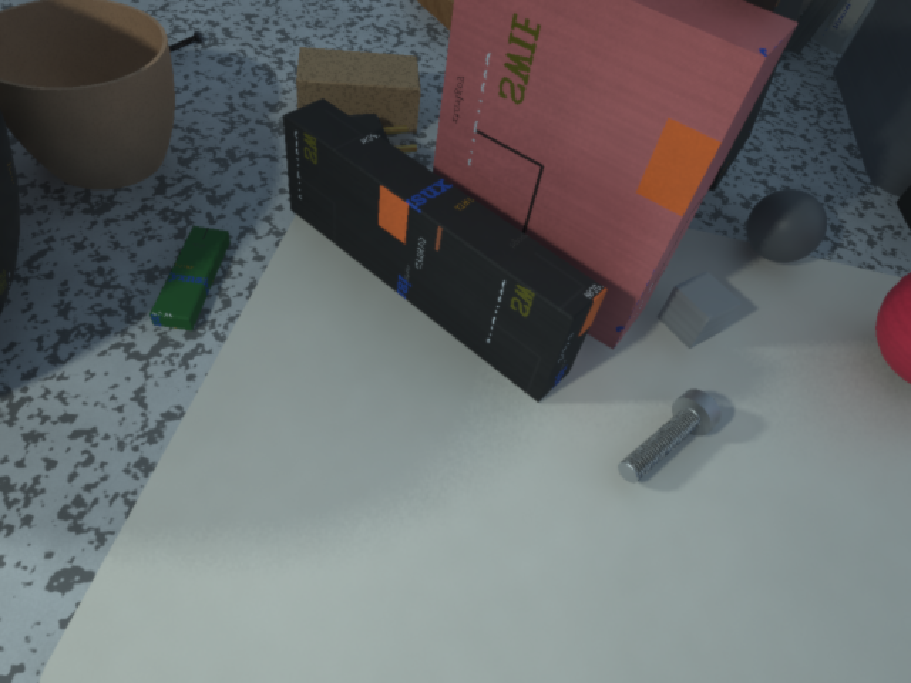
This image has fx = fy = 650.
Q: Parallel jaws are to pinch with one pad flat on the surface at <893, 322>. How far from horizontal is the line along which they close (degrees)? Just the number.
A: 3
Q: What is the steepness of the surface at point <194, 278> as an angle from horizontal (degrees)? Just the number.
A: 0
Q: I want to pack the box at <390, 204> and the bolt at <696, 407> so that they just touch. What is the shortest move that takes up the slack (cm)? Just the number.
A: 4.3
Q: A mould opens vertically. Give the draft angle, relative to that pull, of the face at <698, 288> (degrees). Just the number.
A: 90
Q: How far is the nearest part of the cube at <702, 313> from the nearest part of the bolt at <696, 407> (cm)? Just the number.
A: 3.7
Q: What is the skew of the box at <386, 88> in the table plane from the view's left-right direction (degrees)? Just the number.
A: 5
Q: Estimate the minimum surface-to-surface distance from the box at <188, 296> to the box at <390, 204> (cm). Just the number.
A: 3.7
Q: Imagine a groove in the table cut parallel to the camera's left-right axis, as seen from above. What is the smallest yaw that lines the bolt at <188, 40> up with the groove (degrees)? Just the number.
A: 56
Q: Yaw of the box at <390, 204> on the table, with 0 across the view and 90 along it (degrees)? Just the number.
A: 42
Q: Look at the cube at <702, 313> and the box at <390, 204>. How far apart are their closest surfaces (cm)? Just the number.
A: 6.4
